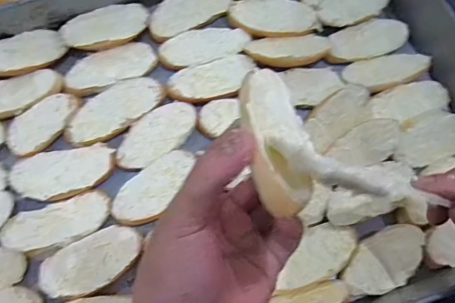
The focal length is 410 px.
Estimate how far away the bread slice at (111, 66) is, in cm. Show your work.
Opposite edges: (64, 85), (155, 51)
Actual size ≈ 10.1 cm
Size in the image = √((155 − 64)² + (85 − 51)²) = 97 px
Distance = focal length × actual size / size in the image = 410 × 10.1 / 97 = 42.7 cm
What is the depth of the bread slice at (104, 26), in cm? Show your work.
Opposite edges: (62, 39), (149, 14)
Actual size ≈ 9.5 cm
Size in the image = √((149 − 62)² + (39 − 14)²) = 91 px
Distance = focal length × actual size / size in the image = 410 × 9.5 / 91 = 42.8 cm
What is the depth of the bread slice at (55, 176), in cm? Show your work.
Opposite edges: (8, 182), (114, 165)
Actual size ≈ 10.0 cm
Size in the image = √((114 − 8)² + (182 − 165)²) = 107 px
Distance = focal length × actual size / size in the image = 410 × 10.0 / 107 = 38.3 cm
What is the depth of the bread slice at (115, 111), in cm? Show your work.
Opposite edges: (67, 140), (160, 83)
Actual size ≈ 10.7 cm
Size in the image = √((160 − 67)² + (140 − 83)²) = 109 px
Distance = focal length × actual size / size in the image = 410 × 10.7 / 109 = 40.2 cm
